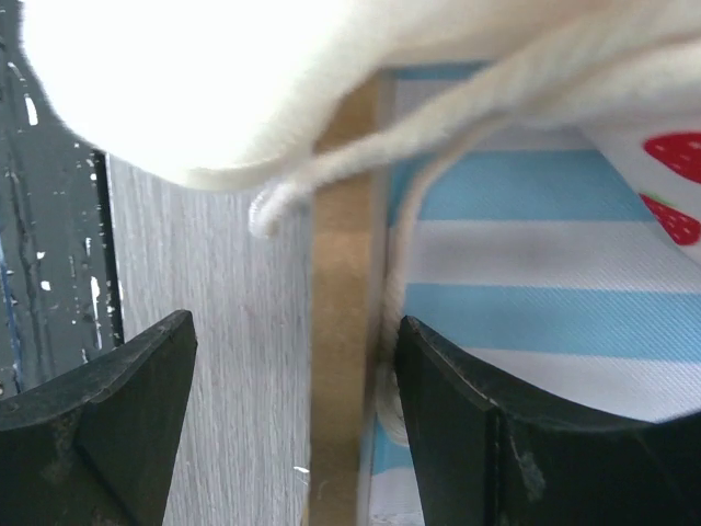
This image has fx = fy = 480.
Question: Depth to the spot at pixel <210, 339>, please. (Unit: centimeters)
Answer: 23.9 cm.

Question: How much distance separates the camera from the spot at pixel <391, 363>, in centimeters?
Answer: Approximately 14.1 cm.

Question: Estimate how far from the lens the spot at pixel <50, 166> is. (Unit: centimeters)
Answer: Looks like 22.0 cm.

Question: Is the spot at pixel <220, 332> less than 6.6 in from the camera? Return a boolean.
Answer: false

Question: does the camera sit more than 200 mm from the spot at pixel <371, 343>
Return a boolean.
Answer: false

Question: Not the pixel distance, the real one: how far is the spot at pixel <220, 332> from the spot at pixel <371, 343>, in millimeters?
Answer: My estimate is 138 mm.

